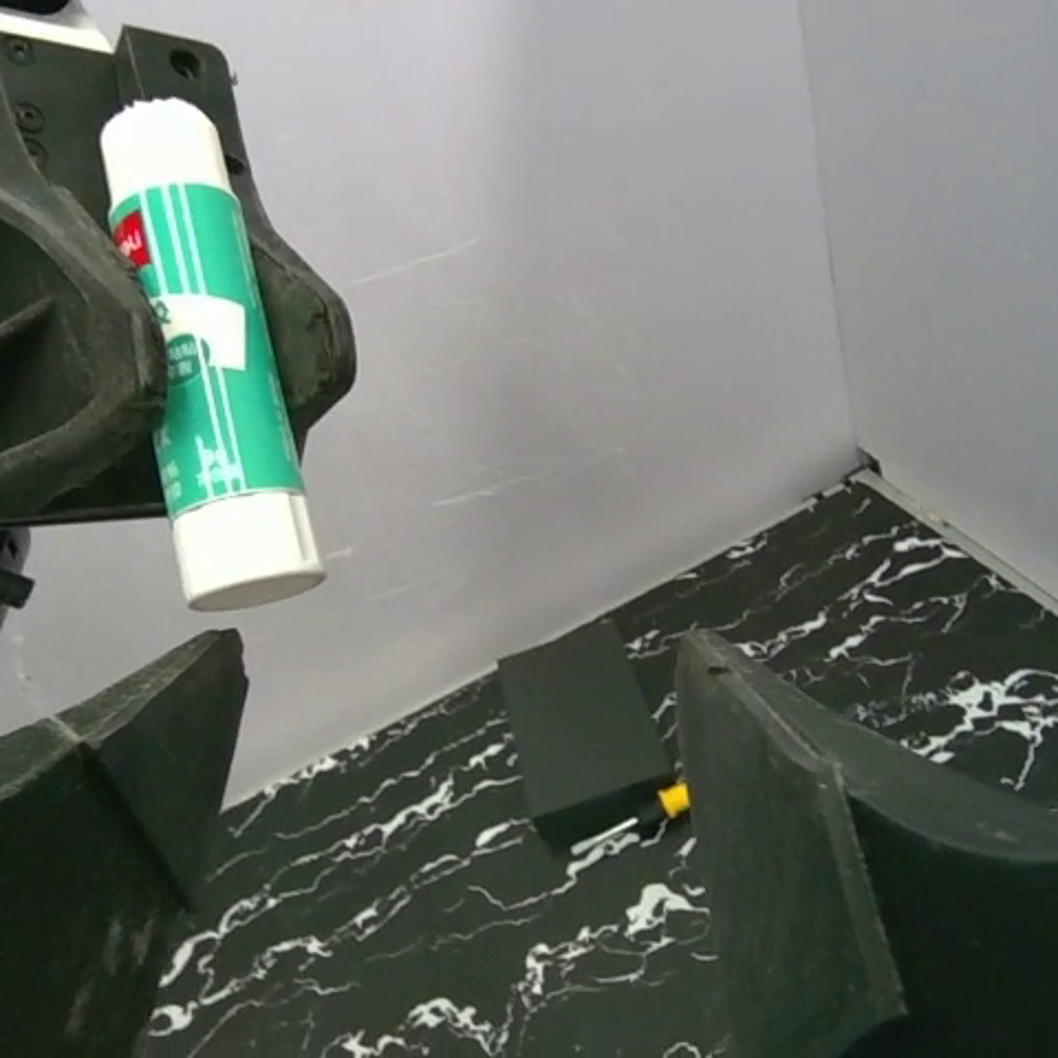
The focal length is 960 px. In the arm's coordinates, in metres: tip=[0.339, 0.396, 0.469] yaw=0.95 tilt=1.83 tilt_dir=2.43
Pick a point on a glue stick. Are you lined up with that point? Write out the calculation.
Glue stick: pixel (219, 441)
Spot straight below the gripper: below the picture
Offset right in the picture ≈ -0.018 m
Offset up in the picture ≈ 0.002 m
Picture right, in the arm's axes = (cos(yaw), sin(yaw)) = (cos(0.95), sin(0.95)) = (0.582, 0.813)
Picture up, in the arm's axes = (-sin(yaw), cos(yaw)) = (-0.813, 0.582)
Move = offset right · picture right + offset up · picture up = -0.018 · (0.582, 0.813) + 0.002 · (-0.813, 0.582) = (-0.012, -0.013) m
New position = tip + move = (0.339, 0.396) + (-0.012, -0.013) = (0.327, 0.383) m
Length of the move = √((-0.012)² + (-0.013)²) = 0.018 m
Lined up (within 0.02 m)? 0.018 < 0.02, so yes
